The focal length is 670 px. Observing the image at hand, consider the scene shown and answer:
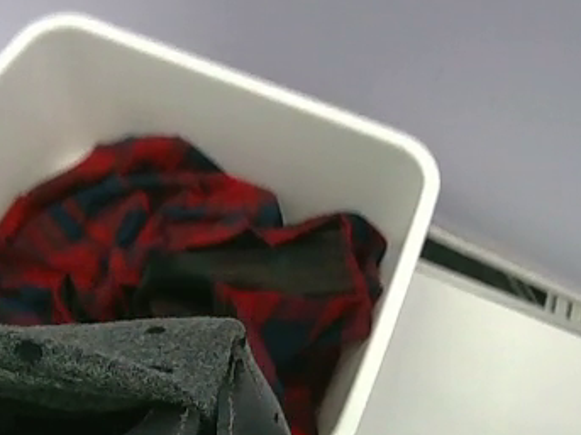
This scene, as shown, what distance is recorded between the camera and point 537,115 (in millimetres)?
528

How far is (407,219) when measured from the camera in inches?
19.60

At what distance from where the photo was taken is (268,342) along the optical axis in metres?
0.385

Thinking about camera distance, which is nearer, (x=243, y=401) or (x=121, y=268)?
(x=243, y=401)

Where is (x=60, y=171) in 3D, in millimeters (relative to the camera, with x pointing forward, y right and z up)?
(570, -198, 39)

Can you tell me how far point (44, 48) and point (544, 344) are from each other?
1.687ft

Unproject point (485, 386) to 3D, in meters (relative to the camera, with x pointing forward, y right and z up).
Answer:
(0.598, 0.174, -0.152)

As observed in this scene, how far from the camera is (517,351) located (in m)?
0.626

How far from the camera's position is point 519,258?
0.666 meters

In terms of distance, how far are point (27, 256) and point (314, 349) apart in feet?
0.858

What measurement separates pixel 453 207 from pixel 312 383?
26.3 cm

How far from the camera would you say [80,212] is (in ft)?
1.829

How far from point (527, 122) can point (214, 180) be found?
256 mm

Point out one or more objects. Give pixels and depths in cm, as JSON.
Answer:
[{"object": "white tub", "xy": [390, 168], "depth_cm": 52.5}]

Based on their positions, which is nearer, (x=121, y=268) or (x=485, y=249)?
(x=121, y=268)

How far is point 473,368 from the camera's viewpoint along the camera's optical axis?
60.7cm

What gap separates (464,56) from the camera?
1.670 feet

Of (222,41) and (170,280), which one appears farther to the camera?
(222,41)
